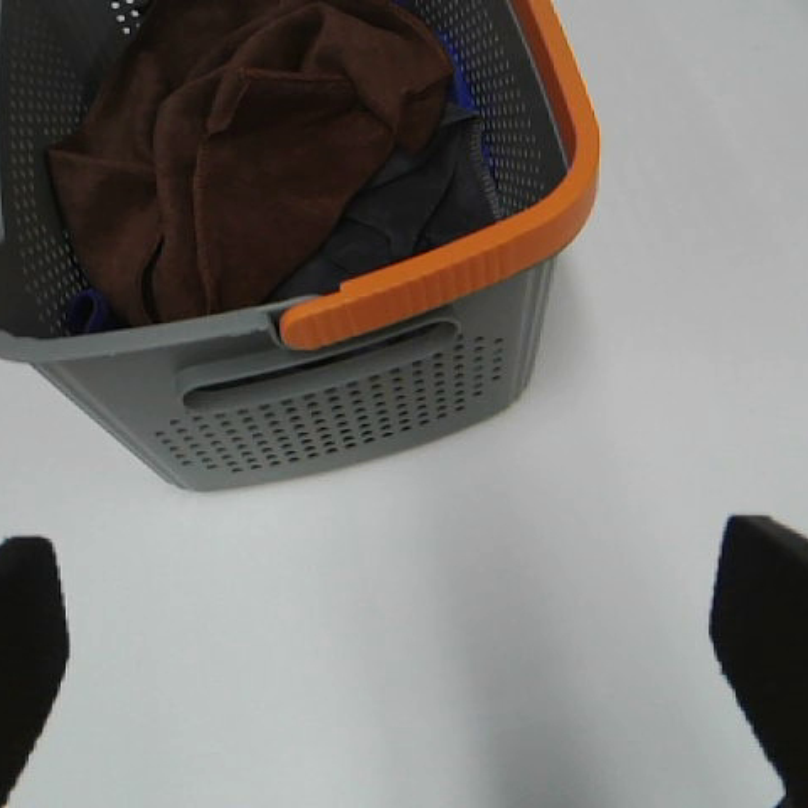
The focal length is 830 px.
image from the wrist: is it up or down to get on the dark reddish-brown towel seen at (x=244, y=116)
Answer:
up
Camera view: the grey basket seen at (x=223, y=408) left or right of the gripper?
Answer:
left
is the dark reddish-brown towel seen at (x=244, y=116) left of the jaws
Answer:
yes
How deep is the dark reddish-brown towel seen at (x=244, y=116) relative to the fingertips, in the gripper's pointing direction in centimeters?
Answer:
37.1
Approach-axis distance from fingertips to the grey basket seen at (x=223, y=408), please. (in centimeters)
Answer:
23.0
